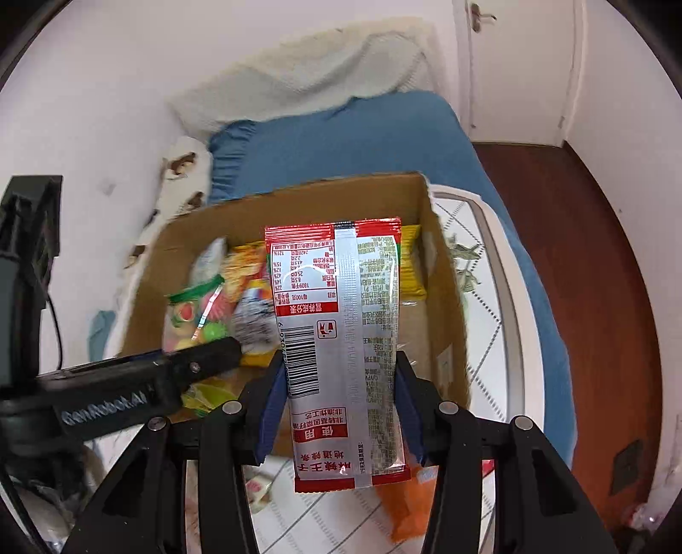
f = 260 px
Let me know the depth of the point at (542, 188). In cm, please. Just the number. 117.4
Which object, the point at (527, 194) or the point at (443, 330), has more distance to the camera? point at (527, 194)
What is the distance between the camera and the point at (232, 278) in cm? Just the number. 31.1
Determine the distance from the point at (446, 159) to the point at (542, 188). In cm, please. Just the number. 95.3
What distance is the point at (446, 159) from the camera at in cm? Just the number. 82.0
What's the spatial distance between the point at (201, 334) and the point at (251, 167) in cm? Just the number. 111.7
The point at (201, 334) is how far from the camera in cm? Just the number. 20.1
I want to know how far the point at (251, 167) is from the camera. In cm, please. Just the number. 109.4
